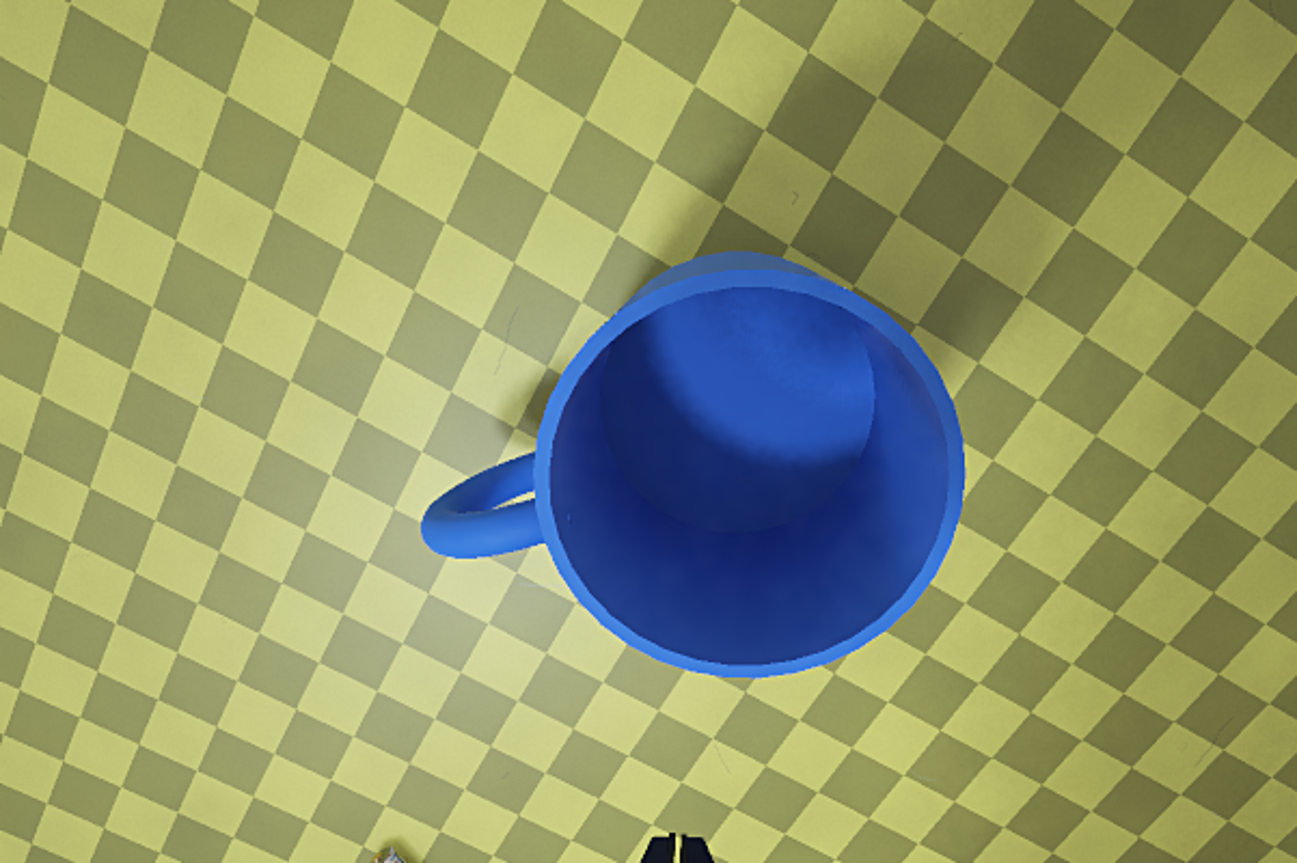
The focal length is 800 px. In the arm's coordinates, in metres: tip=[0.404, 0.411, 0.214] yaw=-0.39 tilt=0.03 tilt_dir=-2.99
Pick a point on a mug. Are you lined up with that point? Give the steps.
Mug: at (732, 471)
Going straight down, the gripper lands at: (696, 512)
Error right in the picture ≈ 0.010 m
Error up in the picture ≈ 0.013 m
Picture right, in the arm's axes = (cos(yaw), sin(yaw)) = (cos(-0.39), sin(-0.39)) = (0.925, -0.380)
Picture up, in the arm's axes = (-sin(yaw), cos(yaw)) = (0.380, 0.925)
Move = error right * picture right + error up * picture up = 0.010 * (0.925, -0.380) + 0.013 * (0.380, 0.925) = (0.014, 0.008) m
Target = tip + move = (0.404, 0.411) + (0.014, 0.008) = (0.418, 0.419) m
Length of the move = sqrt(0.014^2 + 0.008^2) = 0.016 m
Lined up (within 0.02 m)? 0.016 < 0.02, so yes
